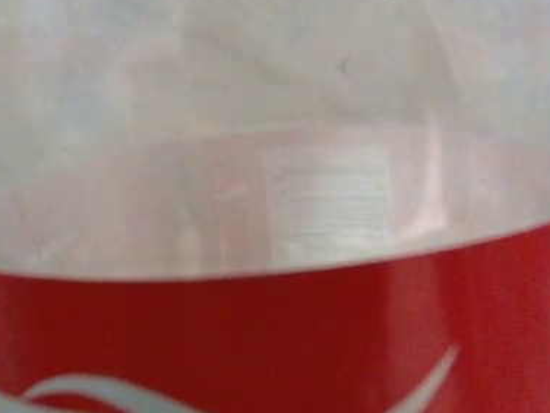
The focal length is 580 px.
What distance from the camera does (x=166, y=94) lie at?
0.580 ft

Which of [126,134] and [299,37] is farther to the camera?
[299,37]

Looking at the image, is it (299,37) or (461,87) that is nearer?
(299,37)

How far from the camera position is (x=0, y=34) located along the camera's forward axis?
164 millimetres

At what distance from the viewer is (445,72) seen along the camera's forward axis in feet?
0.696

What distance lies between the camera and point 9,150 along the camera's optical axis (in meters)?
0.161

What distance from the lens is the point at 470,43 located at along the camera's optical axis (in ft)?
0.716

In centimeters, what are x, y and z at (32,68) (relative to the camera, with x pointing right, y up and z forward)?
(-6.7, 3.8, 16.6)

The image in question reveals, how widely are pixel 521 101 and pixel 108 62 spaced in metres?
0.158

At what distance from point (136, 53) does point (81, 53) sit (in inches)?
0.61

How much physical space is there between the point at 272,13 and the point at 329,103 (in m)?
0.034

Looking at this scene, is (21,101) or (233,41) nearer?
(21,101)

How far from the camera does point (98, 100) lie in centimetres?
17.0

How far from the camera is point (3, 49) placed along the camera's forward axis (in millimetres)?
164

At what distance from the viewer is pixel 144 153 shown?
0.560ft

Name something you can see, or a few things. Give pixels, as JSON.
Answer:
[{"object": "clear red-labelled bottle", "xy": [269, 368]}]

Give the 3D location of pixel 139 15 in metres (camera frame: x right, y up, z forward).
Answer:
(-0.040, 0.056, 0.176)

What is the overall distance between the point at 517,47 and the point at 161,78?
0.143 m
